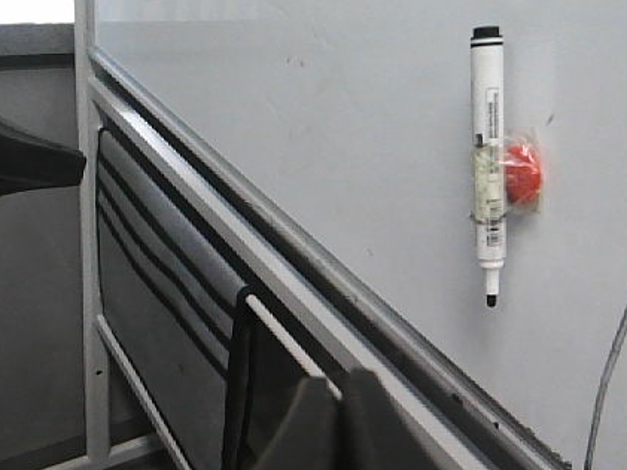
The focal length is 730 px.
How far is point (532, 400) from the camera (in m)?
0.38
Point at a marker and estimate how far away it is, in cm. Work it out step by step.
Location: (484, 40)
Endpoints: (486, 27), (491, 306)
Span in the image = √((491 - 486)² + (306 - 27)²) = 279 px
Physical span ≈ 13.8 cm
Depth = focal length · physical span / span in the image = 730 · 13.8 / 279 = 36.1 cm
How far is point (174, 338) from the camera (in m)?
0.82
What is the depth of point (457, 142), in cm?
39.3
